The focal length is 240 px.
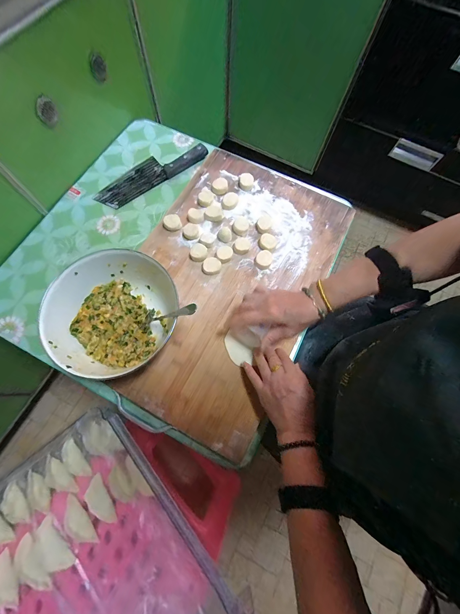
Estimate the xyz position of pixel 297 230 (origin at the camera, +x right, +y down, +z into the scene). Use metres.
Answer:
(0.144, -0.163, 0.520)

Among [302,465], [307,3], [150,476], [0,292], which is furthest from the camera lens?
[307,3]

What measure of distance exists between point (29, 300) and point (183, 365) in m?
0.328

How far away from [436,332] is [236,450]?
335 millimetres

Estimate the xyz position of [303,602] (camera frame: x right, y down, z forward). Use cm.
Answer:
(6.9, 27.5, 22.9)

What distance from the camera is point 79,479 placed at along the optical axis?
0.412 m

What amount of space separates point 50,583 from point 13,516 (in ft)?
0.364

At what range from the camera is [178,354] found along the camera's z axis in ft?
1.428

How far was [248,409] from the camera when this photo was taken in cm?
41.1

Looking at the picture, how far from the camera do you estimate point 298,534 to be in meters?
0.262

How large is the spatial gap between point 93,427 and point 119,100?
2.524 ft

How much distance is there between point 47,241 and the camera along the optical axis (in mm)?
508

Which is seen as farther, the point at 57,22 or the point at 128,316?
the point at 57,22

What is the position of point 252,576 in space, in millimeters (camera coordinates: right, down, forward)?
(69, 827, 752)

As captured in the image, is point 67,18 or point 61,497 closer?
point 61,497

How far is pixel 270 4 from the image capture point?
0.761 m

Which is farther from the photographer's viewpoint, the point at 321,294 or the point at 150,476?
the point at 150,476

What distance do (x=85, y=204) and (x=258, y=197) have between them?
1.269 ft

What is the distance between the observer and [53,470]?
0.403 meters

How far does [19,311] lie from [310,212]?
62.2 centimetres

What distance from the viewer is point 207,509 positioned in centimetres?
79.2

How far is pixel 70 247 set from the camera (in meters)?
0.510

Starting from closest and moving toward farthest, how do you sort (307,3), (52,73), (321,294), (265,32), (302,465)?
(302,465) < (321,294) < (52,73) < (307,3) < (265,32)
